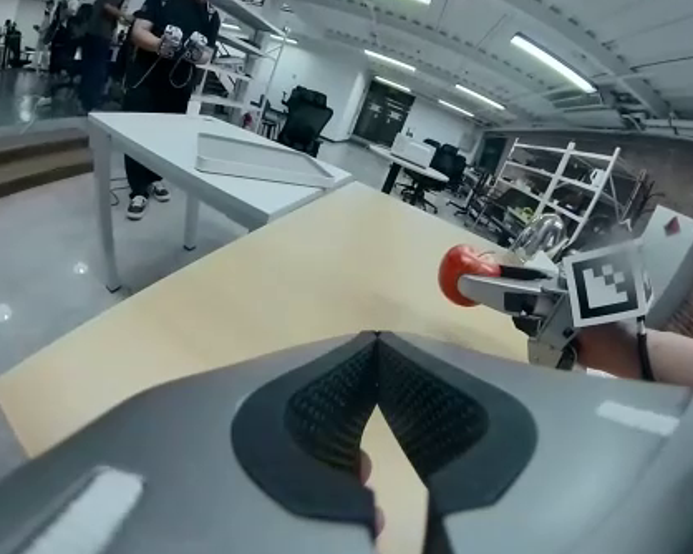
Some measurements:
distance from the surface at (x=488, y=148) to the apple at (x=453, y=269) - 539.9 centimetres.
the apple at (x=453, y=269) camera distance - 29.5 centimetres.
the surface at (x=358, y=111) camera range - 464.4 centimetres.
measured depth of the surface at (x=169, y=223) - 156.9 centimetres.
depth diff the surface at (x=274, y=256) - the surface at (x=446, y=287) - 7.5 centimetres.
